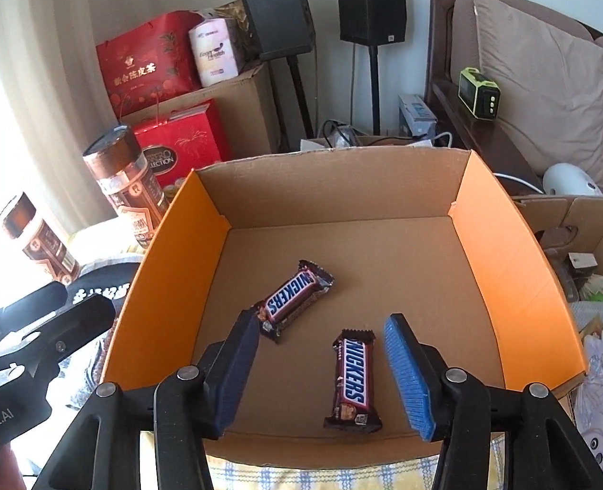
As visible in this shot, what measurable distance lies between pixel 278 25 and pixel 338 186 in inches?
21.10

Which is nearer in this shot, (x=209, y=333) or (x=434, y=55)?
(x=209, y=333)

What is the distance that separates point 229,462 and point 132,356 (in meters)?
0.110

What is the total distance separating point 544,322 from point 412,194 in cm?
19.5

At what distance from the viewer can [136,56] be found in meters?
0.488

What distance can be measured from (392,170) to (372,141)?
17.56 inches

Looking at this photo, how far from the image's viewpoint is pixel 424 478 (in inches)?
5.77

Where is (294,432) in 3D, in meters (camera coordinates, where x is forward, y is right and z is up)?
(0.193, -0.008, -0.145)

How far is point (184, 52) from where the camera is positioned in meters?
0.525

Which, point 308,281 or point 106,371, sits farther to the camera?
point 308,281

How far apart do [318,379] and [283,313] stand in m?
0.065

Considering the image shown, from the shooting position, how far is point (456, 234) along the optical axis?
0.972 ft

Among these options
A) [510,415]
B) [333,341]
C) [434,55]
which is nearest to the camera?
[510,415]

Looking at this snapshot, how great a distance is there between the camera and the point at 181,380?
0.073 m

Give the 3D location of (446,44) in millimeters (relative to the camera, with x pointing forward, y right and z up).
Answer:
(693, 453, 648)

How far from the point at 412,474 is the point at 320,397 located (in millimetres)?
97

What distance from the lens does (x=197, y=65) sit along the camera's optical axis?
0.575 meters

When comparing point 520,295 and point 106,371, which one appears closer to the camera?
point 106,371

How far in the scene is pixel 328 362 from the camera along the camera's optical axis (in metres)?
0.229

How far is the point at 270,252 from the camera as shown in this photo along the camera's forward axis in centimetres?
32.0

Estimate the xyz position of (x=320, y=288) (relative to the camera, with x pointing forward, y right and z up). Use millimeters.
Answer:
(265, 17, -39)

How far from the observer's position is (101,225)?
42.5 centimetres

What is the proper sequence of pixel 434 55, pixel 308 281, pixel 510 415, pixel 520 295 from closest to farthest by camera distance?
pixel 510 415
pixel 520 295
pixel 308 281
pixel 434 55
